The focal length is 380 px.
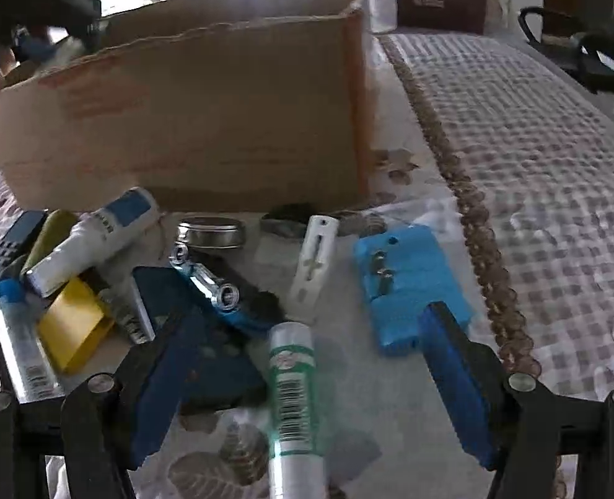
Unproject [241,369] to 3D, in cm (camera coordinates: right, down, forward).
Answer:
(-2.9, 5.3, 16.1)

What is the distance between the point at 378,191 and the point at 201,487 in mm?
201

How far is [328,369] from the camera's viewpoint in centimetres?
16.7

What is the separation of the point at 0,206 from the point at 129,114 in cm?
25.4

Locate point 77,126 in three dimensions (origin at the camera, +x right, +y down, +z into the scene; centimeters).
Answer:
(-15.7, -7.9, 21.6)

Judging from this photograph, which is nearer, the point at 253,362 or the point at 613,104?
the point at 253,362

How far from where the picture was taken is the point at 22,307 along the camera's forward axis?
0.188 metres

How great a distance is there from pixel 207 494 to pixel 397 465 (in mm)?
77

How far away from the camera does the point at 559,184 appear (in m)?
0.221

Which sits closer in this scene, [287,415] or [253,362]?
[287,415]

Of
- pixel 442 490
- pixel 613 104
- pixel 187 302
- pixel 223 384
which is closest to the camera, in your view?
pixel 442 490

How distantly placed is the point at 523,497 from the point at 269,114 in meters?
0.196

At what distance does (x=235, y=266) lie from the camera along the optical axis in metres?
0.217

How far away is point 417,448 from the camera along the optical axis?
13.4cm

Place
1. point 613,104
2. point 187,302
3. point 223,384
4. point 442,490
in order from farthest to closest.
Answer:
point 613,104 → point 187,302 → point 223,384 → point 442,490

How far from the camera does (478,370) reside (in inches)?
3.06

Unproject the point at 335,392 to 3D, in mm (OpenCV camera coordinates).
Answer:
(12, 63, 158)

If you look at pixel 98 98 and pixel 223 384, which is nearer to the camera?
pixel 223 384

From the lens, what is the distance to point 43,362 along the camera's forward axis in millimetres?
159

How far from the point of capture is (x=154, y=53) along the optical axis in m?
0.174

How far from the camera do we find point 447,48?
423mm

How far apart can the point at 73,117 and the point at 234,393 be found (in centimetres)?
20.2

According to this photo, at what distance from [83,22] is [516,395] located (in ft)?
1.070
